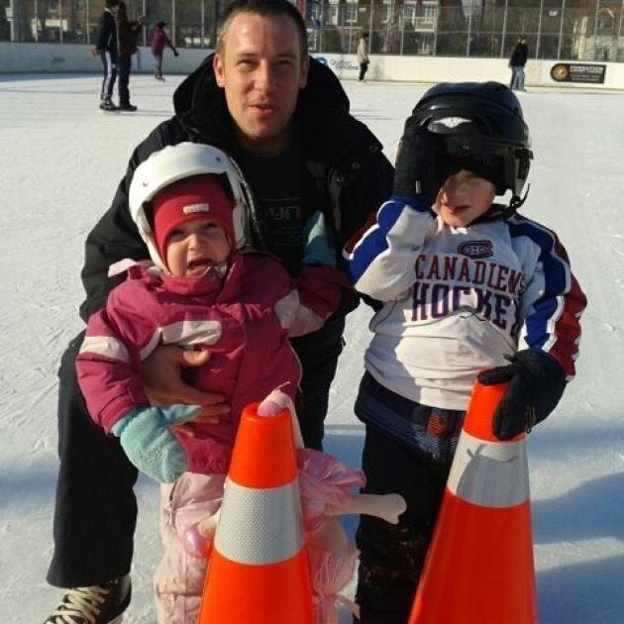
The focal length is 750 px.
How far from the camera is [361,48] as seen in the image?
26.8 meters

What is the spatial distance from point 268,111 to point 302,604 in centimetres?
110

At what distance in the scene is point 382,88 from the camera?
21.7 m

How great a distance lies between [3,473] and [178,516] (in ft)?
2.82

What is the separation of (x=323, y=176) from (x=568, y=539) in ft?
3.84

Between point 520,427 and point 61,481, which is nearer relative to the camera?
point 520,427

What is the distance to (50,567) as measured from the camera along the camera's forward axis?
1.74 meters

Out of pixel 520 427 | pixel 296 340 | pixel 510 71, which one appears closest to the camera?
pixel 520 427

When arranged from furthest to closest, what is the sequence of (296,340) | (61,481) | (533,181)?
(533,181), (296,340), (61,481)

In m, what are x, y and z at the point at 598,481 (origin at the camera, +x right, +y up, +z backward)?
(0.86, -0.51, -2.27)

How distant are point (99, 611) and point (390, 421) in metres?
0.78

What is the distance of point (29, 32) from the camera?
2694 centimetres

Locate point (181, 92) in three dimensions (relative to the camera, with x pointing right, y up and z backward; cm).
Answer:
(-34, 57, -194)

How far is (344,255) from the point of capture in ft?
5.57

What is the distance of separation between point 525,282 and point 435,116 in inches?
16.1

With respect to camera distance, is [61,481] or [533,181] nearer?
[61,481]

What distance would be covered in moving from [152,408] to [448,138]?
808 mm

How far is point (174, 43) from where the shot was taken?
101ft

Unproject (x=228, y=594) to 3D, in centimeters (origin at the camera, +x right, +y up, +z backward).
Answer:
(-15, -49, -131)

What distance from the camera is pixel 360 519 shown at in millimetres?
1939

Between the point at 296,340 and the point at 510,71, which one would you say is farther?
the point at 510,71

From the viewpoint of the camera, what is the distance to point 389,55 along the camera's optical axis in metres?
30.9

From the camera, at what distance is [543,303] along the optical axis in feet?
5.24
